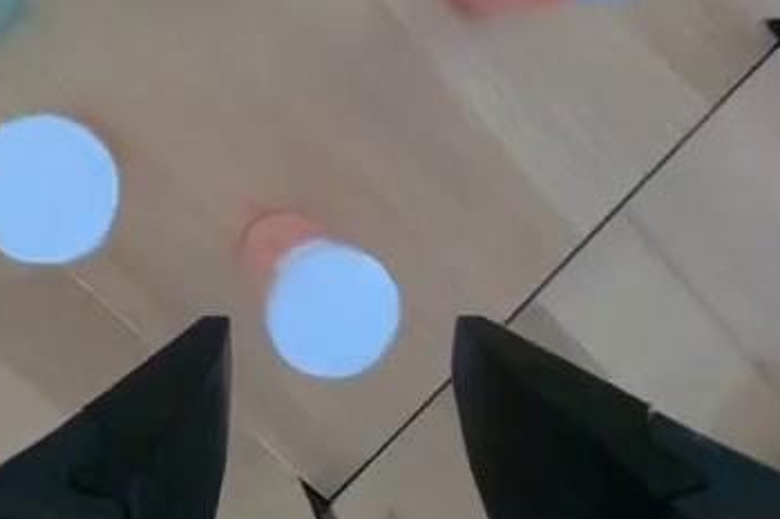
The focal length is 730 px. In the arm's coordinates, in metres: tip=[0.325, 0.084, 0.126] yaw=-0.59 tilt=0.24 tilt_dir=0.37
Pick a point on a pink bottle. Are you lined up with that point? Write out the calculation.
Pink bottle: at (331, 305)
Where the gripper would land: (316, 287)
Error right in the image ~ 0.004 m
Error up in the image ~ -0.004 m
Image right, in the arm's axes = (cos(yaw), sin(yaw)) = (cos(-0.59), sin(-0.59)) = (0.831, -0.556)
Image up, in the arm's axes = (-sin(yaw), cos(yaw)) = (0.556, 0.831)
Move = error right * image right + error up * image up = 0.004 * (0.831, -0.556) + (-0.004) * (0.556, 0.831) = (0.001, -0.006) m
Goal = tip + move = (0.325, 0.084) + (0.001, -0.006) = (0.326, 0.078) m
Distance to move = sqrt(0.001**2 + (-0.006)**2) = 0.006 m
Lined up (within 0.02 m)? 0.006 < 0.02, so yes
